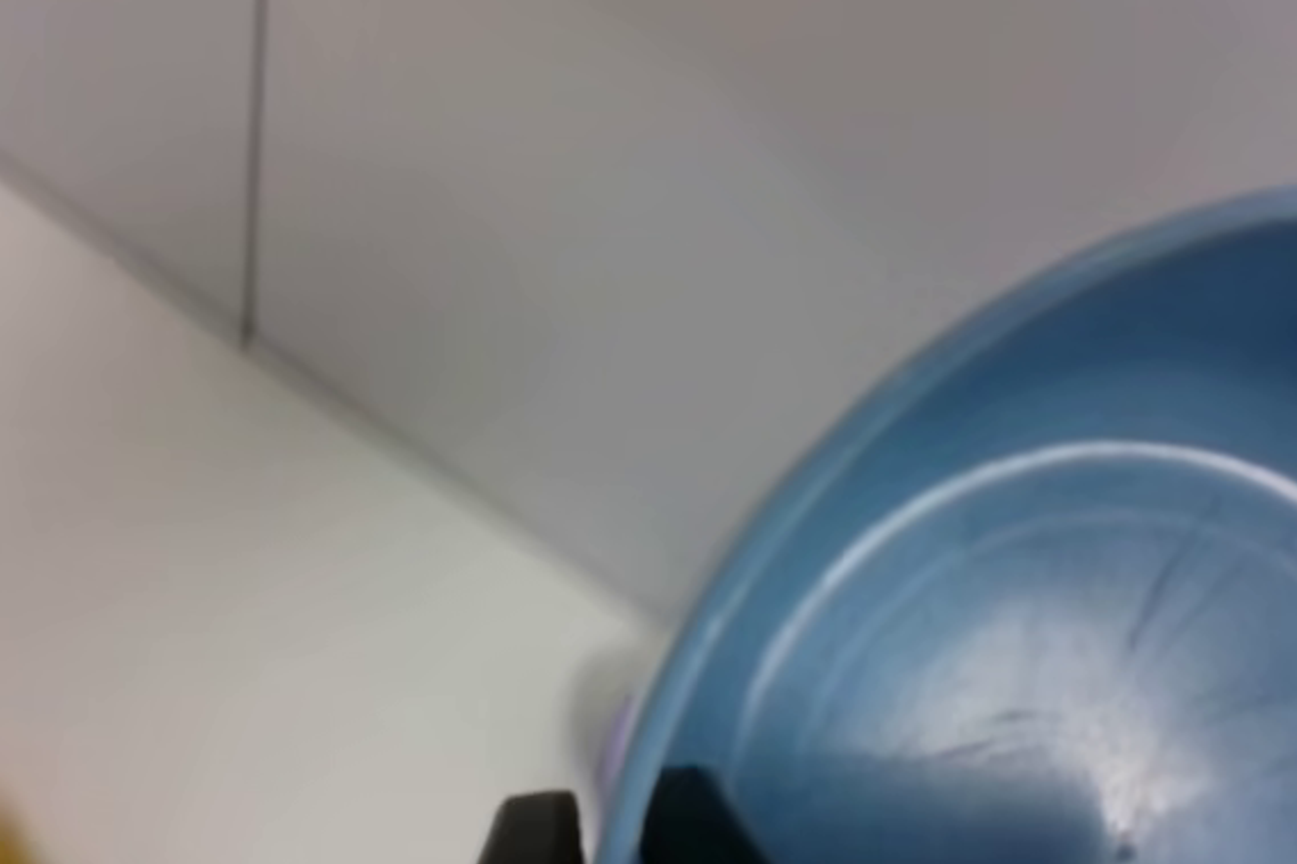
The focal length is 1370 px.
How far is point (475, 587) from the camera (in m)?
0.618
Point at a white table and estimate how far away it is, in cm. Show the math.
Pixel: (174, 625)
Edges: (40, 856), (334, 422)
Size in the image = √((334 - 40)² + (856 - 422)²) = 524 px
Real size ≈ 22.0 cm
Distance = focal length × real size / size in the image = 1370 × 22.0 / 524 = 57.5 cm
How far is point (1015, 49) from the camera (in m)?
0.334
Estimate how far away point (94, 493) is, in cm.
58.8
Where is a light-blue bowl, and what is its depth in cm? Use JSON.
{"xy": [1061, 719], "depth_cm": 15.0}
